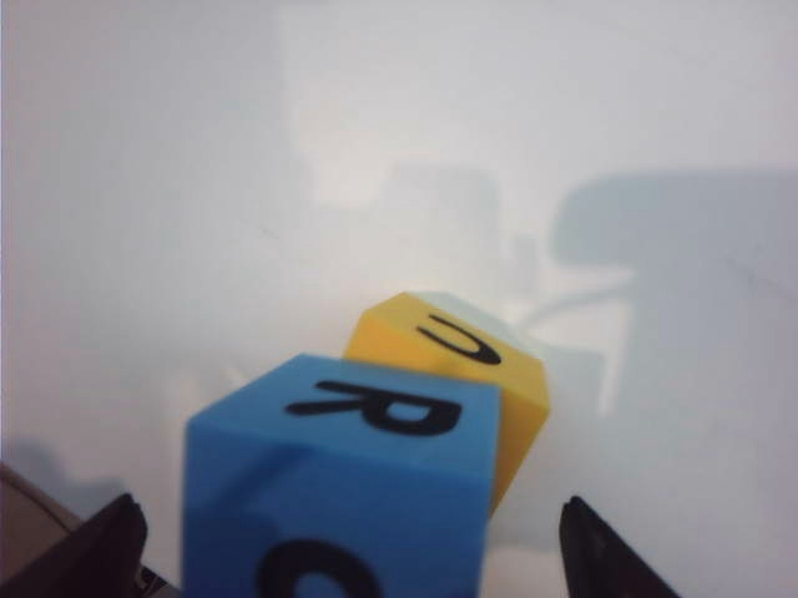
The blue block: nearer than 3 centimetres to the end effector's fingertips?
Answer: Yes.
